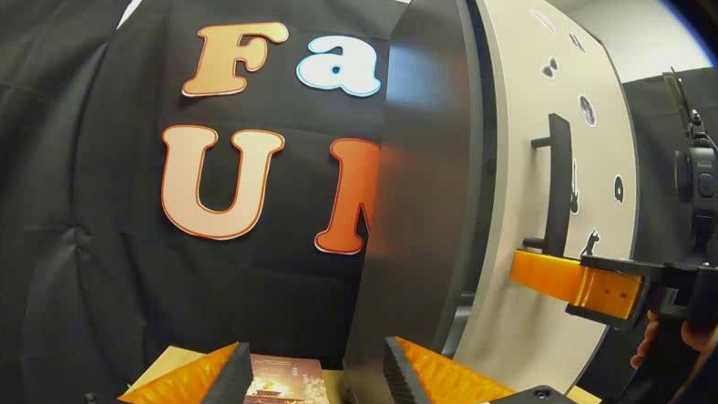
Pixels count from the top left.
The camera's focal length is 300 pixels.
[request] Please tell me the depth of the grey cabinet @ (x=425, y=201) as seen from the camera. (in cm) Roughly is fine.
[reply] Roughly 34 centimetres
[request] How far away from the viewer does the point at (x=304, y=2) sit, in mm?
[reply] Roughly 733 millimetres
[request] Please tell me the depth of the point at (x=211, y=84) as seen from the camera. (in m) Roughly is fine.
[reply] Roughly 0.65 metres
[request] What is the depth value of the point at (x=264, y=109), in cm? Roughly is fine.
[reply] Roughly 67 centimetres
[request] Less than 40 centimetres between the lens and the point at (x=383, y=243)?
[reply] No
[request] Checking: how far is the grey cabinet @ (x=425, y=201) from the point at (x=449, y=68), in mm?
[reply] Roughly 184 millimetres
